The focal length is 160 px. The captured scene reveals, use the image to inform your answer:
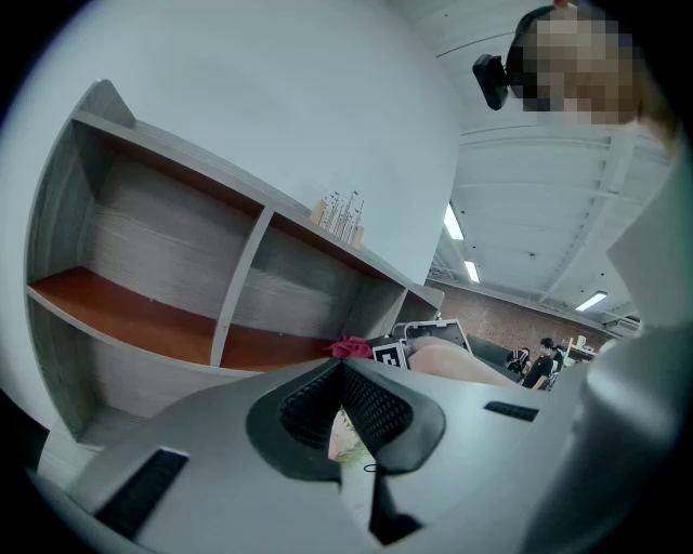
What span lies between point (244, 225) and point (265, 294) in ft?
0.453

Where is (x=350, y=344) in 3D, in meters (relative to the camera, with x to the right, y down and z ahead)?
(0.010, 0.142, 0.327)

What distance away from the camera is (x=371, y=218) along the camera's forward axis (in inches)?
16.42

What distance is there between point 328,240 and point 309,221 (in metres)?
0.037

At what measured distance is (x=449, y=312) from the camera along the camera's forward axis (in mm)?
4767

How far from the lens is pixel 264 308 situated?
309 millimetres

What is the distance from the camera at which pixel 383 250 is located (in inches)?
18.52

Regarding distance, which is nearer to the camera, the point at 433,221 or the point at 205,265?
the point at 205,265

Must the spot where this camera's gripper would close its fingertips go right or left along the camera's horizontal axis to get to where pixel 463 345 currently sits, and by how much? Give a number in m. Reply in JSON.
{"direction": "right", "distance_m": 0.167}

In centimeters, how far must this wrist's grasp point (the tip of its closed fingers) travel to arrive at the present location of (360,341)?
24.5

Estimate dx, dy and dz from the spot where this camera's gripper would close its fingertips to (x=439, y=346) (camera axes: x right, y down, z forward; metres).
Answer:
(0.112, 0.036, 0.073)

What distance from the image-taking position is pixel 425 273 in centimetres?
65.9

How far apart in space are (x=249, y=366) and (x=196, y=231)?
0.228 m

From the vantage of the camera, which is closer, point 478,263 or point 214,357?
point 214,357

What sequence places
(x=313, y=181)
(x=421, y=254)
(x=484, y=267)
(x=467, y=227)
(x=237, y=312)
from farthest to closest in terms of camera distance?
(x=484, y=267), (x=467, y=227), (x=421, y=254), (x=313, y=181), (x=237, y=312)

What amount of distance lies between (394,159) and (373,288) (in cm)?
39.6

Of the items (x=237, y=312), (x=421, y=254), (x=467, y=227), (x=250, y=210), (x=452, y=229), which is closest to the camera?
(x=250, y=210)

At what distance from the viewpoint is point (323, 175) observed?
0.313m

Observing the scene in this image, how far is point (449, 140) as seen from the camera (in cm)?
63.0

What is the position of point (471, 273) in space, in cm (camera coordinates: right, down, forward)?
(311.4, -9.0, 345.3)

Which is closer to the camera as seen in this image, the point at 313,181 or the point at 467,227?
the point at 313,181

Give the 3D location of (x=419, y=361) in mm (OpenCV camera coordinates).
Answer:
(94, 108, 183)

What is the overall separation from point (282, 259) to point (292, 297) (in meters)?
0.086

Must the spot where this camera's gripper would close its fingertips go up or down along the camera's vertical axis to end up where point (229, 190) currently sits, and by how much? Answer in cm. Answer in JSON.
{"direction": "up", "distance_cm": 14.9}

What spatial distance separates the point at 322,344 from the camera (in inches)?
14.93

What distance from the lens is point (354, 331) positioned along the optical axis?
1.371 feet

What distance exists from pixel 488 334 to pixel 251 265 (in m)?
5.525
